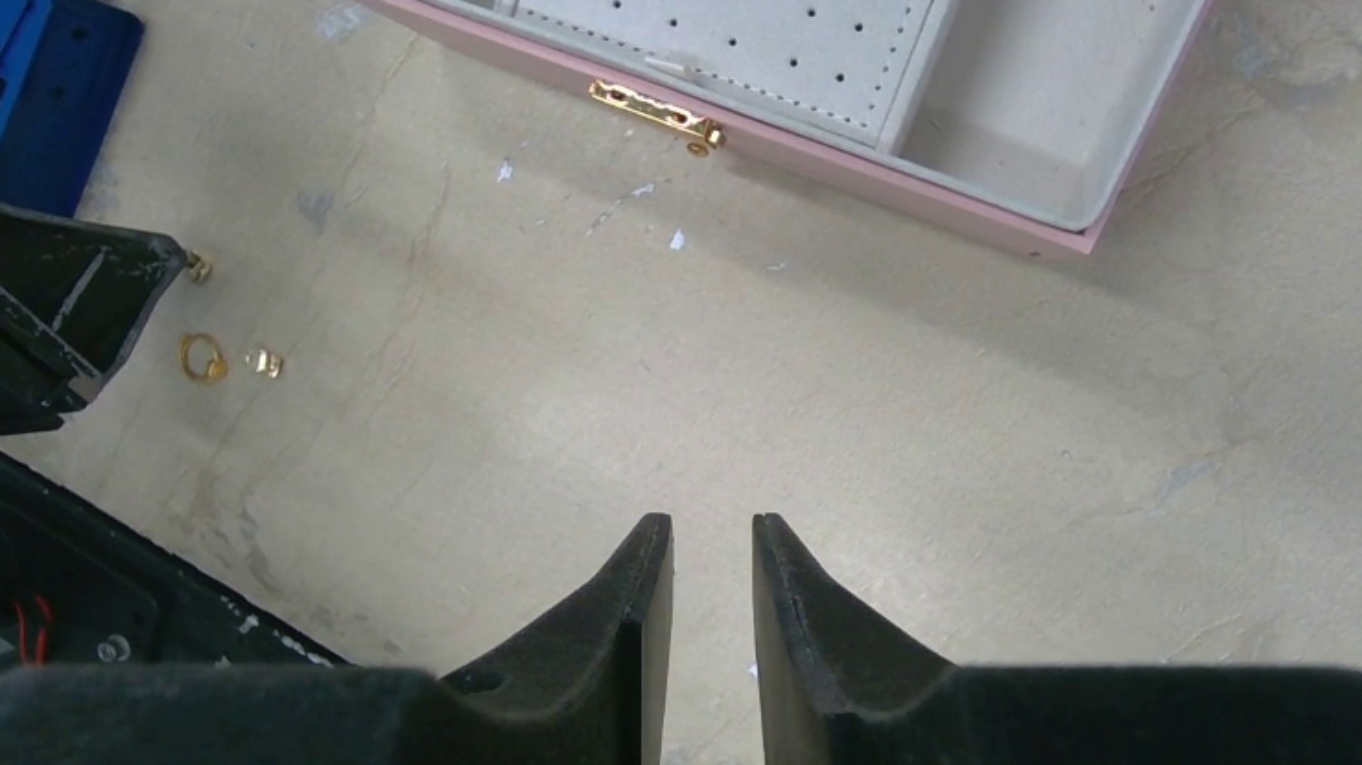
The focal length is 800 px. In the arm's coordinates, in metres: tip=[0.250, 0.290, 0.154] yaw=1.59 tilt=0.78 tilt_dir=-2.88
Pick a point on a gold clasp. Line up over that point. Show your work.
Gold clasp: at (657, 115)
Where the gripper would land: (809, 430)
Error right in the image: about -0.030 m
Error up in the image: about 0.092 m
Image right, in the arm's axes = (cos(yaw), sin(yaw)) = (cos(1.59), sin(1.59)) = (-0.019, 1.000)
Image up, in the arm's axes = (-sin(yaw), cos(yaw)) = (-1.000, -0.019)
Move = error right * image right + error up * image up = -0.030 * (-0.019, 1.000) + 0.092 * (-1.000, -0.019) = (-0.091, -0.032) m
New position = tip + move = (0.250, 0.290) + (-0.091, -0.032) = (0.159, 0.258) m
Length of the move = sqrt((-0.091)^2 + (-0.032)^2) = 0.096 m
Already lined up (within 0.02 m)? 0.096 >= 0.02, so no
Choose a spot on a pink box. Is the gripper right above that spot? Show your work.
Pink box: at (1029, 223)
Where the gripper would land: (809, 430)
Error right in the image: about 0.061 m
Error up in the image: about 0.061 m
Image right, in the arm's axes = (cos(yaw), sin(yaw)) = (cos(1.59), sin(1.59)) = (-0.019, 1.000)
Image up, in the arm's axes = (-sin(yaw), cos(yaw)) = (-1.000, -0.019)
Move = error right * image right + error up * image up = 0.061 * (-0.019, 1.000) + 0.061 * (-1.000, -0.019) = (-0.062, 0.060) m
New position = tip + move = (0.250, 0.290) + (-0.062, 0.060) = (0.188, 0.350) m
Length of the move = sqrt((-0.062)^2 + 0.060^2) = 0.086 m
Lined up (within 0.02 m)? 0.086 >= 0.02, so no
